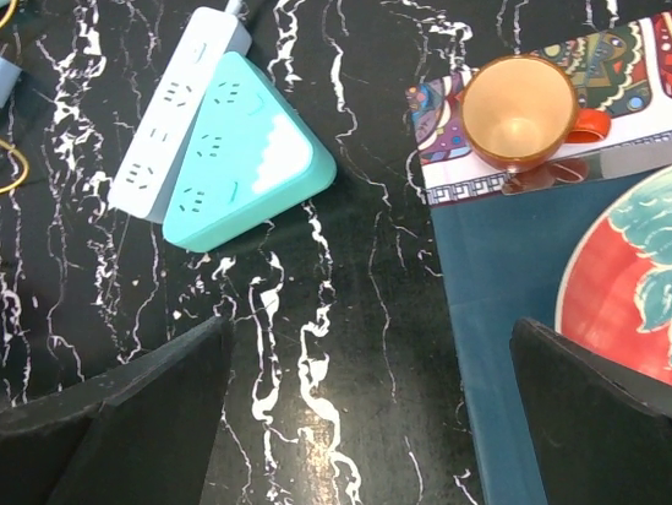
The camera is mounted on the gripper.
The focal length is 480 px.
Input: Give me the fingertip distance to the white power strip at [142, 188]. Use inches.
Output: 11.4
